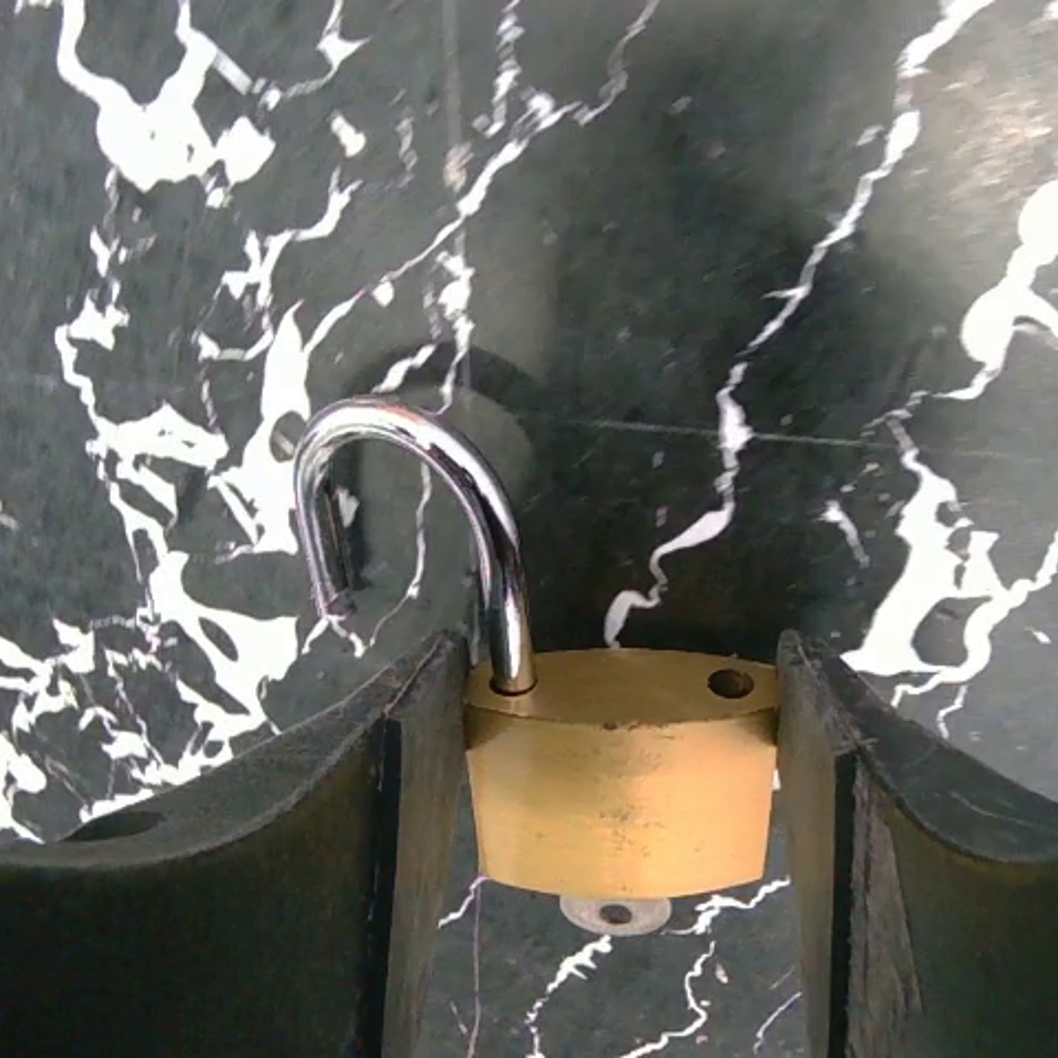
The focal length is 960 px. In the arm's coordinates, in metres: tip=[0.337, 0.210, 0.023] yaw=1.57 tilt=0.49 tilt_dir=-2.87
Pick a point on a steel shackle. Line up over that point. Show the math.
Steel shackle: pixel (358, 419)
Where the gripper would land: (623, 651)
Offset right in the image ≈ -0.036 m
Offset up in the image ≈ 0.038 m
Image right, in the arm's axes = (cos(yaw), sin(yaw)) = (cos(1.57), sin(1.57)) = (0.001, 1.000)
Image up, in the arm's axes = (-sin(yaw), cos(yaw)) = (-1.000, 0.001)
Move = offset right × image right + offset up × image up = -0.036 × (0.001, 1.000) + 0.038 × (-1.000, 0.001) = (-0.038, -0.036) m
Goal = tip + move = (0.337, 0.210) + (-0.038, -0.036) = (0.299, 0.174) m
Distance to move = √((-0.038)² + (-0.036)²) = 0.052 m
Lined up already (within 0.02 m)? 0.052 ≥ 0.02, so no
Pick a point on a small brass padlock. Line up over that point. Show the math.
Small brass padlock: pixel (616, 737)
Where the gripper would land: (623, 651)
Offset right in the image ≈ 0.002 m
Offset up in the image ≈ -0.005 m
Image right, in the arm's axes = (cos(yaw), sin(yaw)) = (cos(1.57), sin(1.57)) = (0.001, 1.000)
Image up, in the arm's axes = (-sin(yaw), cos(yaw)) = (-1.000, 0.001)
Move = offset right × image right + offset up × image up = 0.002 × (0.001, 1.000) + (-0.005) × (-1.000, 0.001) = (0.005, 0.002) m
Goal = tip + move = (0.337, 0.210) + (0.005, 0.002) = (0.342, 0.212) m
Distance to move = √(0.005² + 0.002²) = 0.005 m
Lined up already (within 0.02 m)? 0.005 < 0.02, so yes
